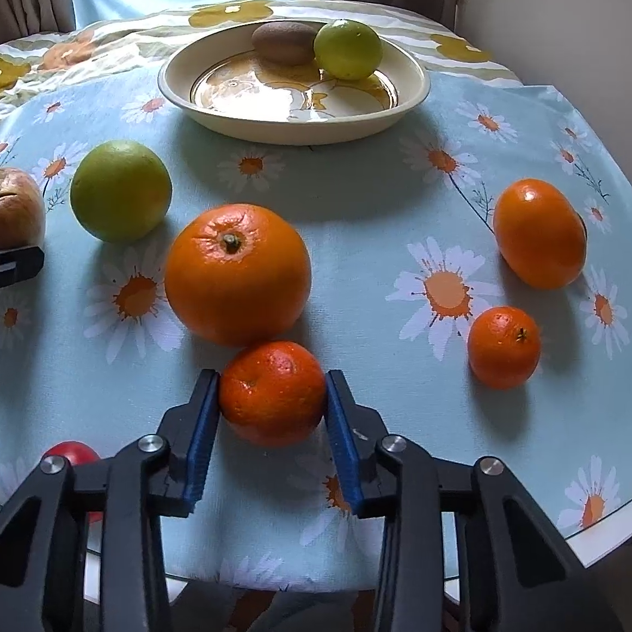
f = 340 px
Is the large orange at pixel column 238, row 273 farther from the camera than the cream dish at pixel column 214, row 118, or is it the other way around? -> the cream dish
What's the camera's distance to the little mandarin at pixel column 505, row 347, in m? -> 0.107 m
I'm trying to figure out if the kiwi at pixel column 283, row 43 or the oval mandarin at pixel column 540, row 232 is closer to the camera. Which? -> the oval mandarin
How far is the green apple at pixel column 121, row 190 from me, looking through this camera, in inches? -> 5.3 in
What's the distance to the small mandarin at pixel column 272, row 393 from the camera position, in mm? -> 102 mm
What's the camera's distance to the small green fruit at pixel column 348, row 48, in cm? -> 18.8 cm
